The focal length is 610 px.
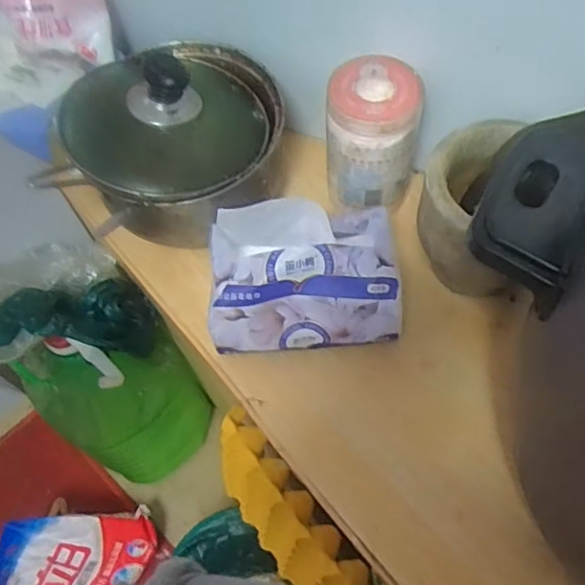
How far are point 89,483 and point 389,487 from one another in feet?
4.172

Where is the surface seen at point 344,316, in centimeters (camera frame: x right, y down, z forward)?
(3.9, 1.8, 46.3)

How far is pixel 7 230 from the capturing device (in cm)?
118.3

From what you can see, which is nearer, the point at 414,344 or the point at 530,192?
the point at 530,192

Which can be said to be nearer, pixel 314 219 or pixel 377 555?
pixel 377 555

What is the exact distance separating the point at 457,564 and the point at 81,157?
0.408 m

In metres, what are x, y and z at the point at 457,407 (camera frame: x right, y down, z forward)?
(0.124, 0.086, 0.459)

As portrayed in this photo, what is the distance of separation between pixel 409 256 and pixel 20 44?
424 millimetres

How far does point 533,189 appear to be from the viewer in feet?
1.051

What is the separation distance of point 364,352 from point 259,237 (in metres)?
0.124

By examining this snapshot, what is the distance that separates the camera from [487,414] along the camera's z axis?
456 mm

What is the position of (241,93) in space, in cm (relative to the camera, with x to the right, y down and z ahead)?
(-4.5, -17.6, 54.3)

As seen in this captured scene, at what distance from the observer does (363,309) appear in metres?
0.454

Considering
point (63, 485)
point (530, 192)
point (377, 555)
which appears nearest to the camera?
point (530, 192)

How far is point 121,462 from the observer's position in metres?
1.079

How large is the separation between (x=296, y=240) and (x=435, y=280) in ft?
0.404

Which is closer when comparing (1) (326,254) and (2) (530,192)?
(2) (530,192)

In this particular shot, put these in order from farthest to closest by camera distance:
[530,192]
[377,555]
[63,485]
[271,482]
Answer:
[63,485] > [271,482] > [377,555] > [530,192]

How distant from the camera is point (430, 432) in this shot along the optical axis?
1.476ft

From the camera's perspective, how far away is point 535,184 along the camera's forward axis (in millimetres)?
321

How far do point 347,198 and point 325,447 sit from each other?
21.5 cm

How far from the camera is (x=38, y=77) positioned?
611 mm

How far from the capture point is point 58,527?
1.020 meters
